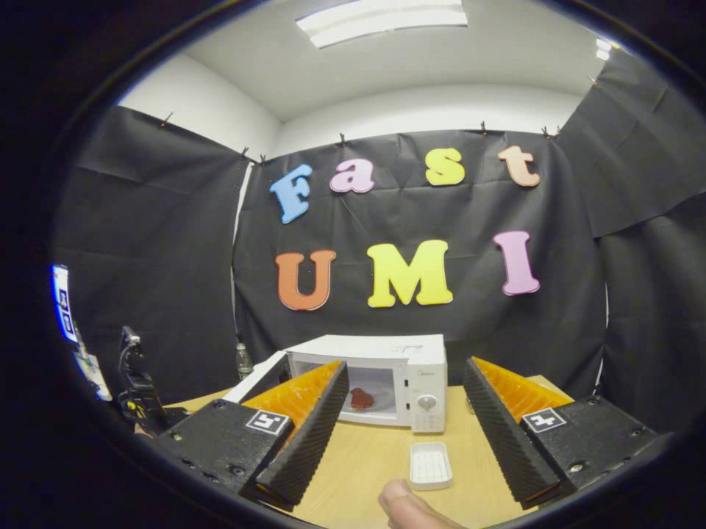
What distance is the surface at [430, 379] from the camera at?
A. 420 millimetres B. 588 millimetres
A
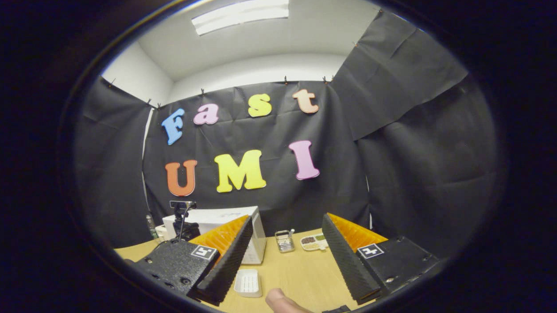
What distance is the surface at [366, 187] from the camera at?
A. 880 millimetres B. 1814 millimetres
A
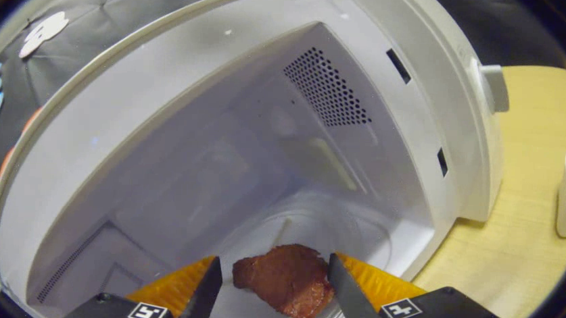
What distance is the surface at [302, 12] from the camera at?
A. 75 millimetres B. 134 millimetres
A
